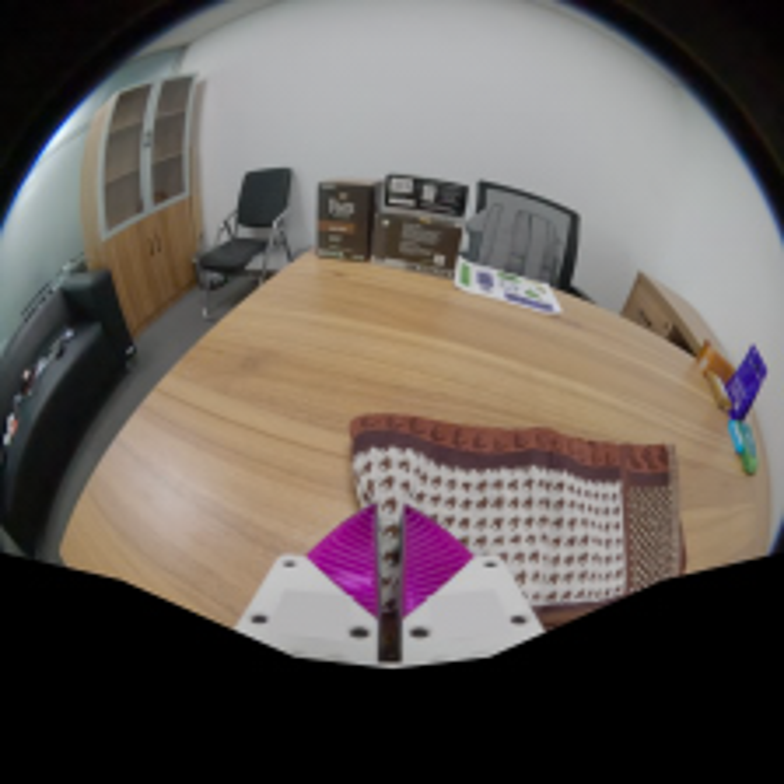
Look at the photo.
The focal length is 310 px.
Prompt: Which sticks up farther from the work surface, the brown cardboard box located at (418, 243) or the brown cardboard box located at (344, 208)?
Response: It's the brown cardboard box located at (344, 208).

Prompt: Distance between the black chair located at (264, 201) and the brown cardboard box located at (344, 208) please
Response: About 144.1 centimeters, straight-line.

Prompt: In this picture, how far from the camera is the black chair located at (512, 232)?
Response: Estimated at 82.7 centimeters.

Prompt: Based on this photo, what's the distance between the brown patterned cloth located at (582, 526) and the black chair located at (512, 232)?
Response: Just about 91.3 centimeters.

